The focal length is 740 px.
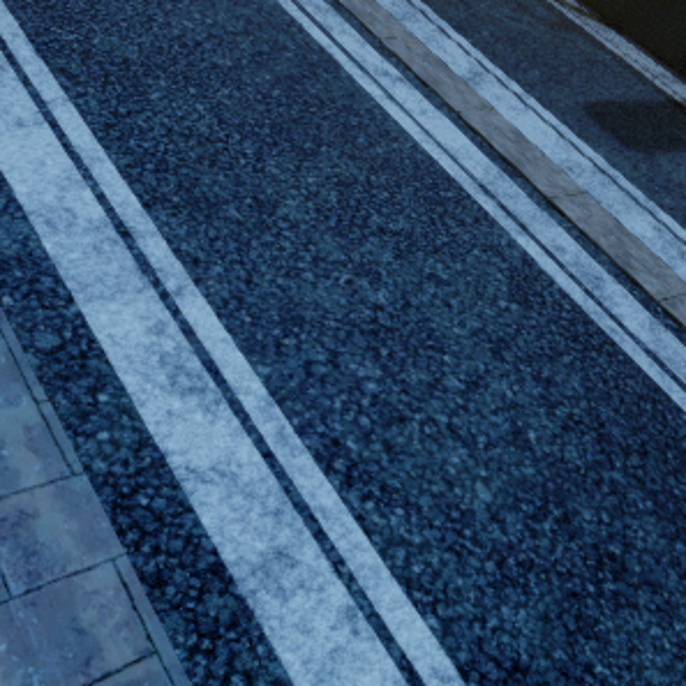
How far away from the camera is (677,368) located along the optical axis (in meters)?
5.55

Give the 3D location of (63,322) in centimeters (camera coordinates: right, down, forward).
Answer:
(-141, -10, 355)

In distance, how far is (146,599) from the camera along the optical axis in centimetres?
275

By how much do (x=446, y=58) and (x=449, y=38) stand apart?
0.53 metres

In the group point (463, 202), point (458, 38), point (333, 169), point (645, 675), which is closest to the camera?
point (645, 675)

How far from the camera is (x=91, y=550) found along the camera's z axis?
110 inches

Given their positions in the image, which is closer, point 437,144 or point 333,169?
point 333,169

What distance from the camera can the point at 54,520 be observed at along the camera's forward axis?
2.81 m

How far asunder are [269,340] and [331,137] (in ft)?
8.10

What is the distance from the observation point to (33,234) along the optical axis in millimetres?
3888

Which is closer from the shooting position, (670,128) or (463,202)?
(463,202)

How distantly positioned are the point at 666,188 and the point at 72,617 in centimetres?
710

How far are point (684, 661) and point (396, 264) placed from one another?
110 inches

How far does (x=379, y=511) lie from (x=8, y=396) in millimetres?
1812

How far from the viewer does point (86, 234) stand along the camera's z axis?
4060 mm

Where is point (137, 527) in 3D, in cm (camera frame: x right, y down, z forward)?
(-87, 78, 295)

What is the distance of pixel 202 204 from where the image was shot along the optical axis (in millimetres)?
4678

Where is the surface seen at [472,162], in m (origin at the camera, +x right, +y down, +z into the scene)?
(1.03, -1.49, 6.58)

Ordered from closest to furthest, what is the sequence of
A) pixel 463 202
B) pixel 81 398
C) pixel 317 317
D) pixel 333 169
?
pixel 81 398
pixel 317 317
pixel 333 169
pixel 463 202

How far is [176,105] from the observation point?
5.38 meters

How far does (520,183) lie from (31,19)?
163 inches

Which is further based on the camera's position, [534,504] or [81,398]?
[534,504]

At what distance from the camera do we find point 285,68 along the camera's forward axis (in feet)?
21.2
